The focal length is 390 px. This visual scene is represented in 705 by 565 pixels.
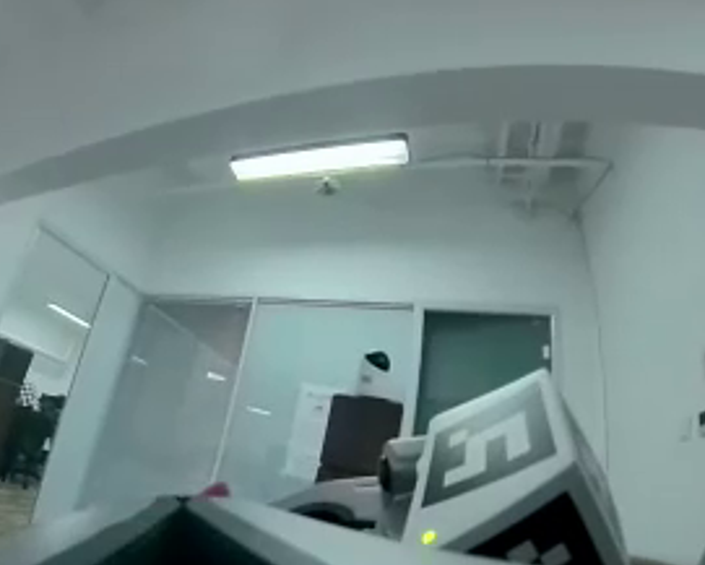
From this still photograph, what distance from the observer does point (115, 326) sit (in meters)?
2.933

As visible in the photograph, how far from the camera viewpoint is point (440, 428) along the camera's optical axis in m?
0.187

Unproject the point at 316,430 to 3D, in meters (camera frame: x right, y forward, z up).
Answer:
(-0.200, 2.594, -0.994)

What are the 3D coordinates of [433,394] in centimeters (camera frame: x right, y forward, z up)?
(54.2, 263.4, -70.5)

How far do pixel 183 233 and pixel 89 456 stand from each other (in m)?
2.239

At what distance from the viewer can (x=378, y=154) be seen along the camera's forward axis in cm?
236.9

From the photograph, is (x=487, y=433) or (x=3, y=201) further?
(x=3, y=201)

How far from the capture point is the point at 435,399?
2.619 meters

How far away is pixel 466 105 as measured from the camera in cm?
115.7

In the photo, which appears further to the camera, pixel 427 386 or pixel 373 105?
pixel 427 386

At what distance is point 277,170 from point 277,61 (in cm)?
131.0

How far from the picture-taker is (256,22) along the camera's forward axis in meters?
1.380

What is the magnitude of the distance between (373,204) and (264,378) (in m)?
1.611

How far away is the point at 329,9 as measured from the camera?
51.97 inches

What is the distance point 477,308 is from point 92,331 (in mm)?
2918

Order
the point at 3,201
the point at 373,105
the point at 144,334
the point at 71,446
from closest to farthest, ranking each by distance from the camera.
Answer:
the point at 373,105
the point at 3,201
the point at 71,446
the point at 144,334

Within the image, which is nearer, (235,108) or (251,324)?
(235,108)

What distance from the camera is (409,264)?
9.865 feet

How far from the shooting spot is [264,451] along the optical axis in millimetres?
2559

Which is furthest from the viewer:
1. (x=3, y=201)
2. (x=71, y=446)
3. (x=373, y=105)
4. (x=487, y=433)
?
(x=71, y=446)

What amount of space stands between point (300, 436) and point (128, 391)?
155.1cm

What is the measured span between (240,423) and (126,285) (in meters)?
1.634

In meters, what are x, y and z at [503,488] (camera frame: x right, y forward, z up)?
(0.052, 0.125, -0.063)
